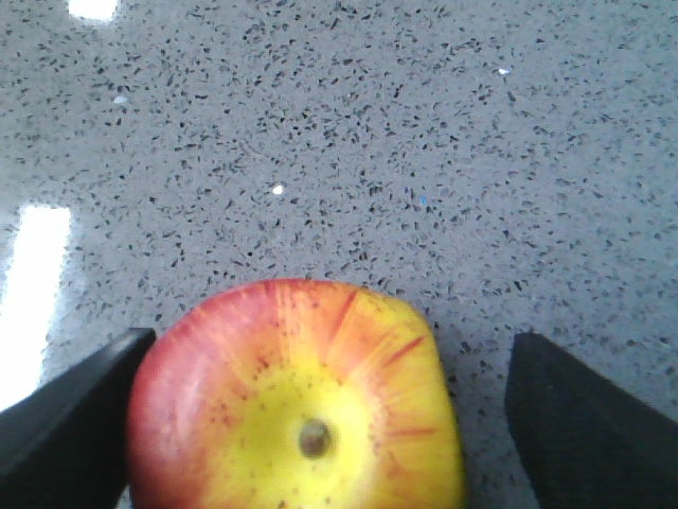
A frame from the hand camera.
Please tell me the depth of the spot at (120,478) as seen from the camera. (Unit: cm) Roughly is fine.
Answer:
10 cm.
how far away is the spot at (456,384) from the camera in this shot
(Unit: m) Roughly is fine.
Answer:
0.16 m.
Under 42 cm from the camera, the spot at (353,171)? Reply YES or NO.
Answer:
YES.
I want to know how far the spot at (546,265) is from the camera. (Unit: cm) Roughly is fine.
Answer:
17 cm.
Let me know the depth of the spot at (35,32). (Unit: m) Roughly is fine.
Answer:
0.19 m.
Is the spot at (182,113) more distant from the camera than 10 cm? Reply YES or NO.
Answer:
YES.
